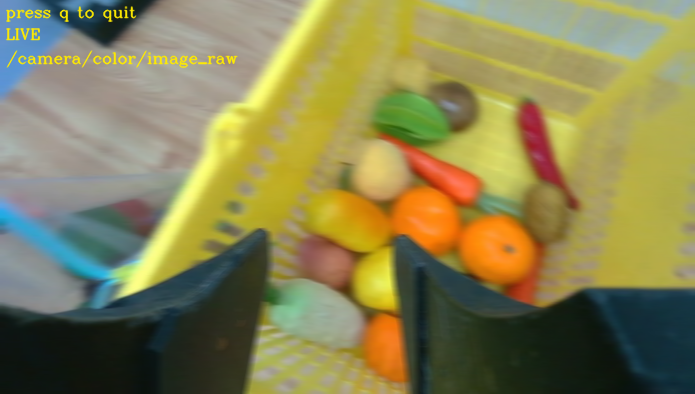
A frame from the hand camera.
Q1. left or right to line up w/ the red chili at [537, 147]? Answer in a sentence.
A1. To center on the red chili at [537, 147], the arm must translate right.

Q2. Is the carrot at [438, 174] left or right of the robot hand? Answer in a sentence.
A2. To center on the carrot at [438, 174], the arm must translate right.

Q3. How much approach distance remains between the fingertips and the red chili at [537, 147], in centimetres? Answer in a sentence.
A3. Projected onto the approach axis, the distance from the fingertips to the red chili at [537, 147] comes to 24.0 centimeters.

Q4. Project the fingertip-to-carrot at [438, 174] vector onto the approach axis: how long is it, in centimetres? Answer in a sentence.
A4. The approach depth from the fingertips to the carrot at [438, 174] is about 20.1 centimeters.

